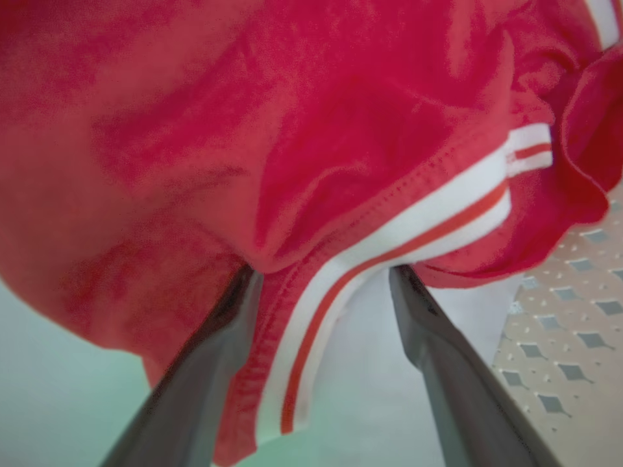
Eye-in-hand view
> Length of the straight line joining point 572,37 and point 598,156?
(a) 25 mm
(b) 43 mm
b
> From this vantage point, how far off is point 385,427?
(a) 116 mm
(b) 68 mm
a
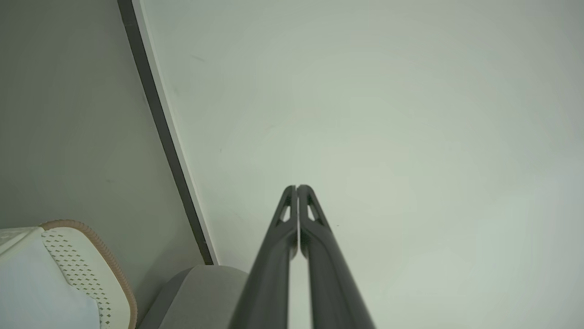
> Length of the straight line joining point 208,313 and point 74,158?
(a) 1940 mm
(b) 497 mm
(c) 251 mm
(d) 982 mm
b
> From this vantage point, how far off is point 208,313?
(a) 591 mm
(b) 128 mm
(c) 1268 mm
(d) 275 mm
a
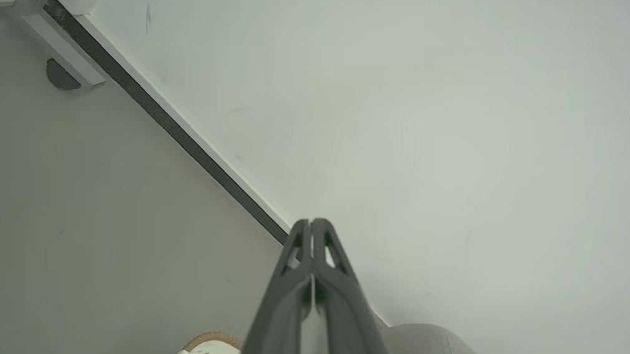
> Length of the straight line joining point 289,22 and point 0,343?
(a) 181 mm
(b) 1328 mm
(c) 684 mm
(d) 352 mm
c
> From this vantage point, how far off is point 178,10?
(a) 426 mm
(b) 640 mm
b
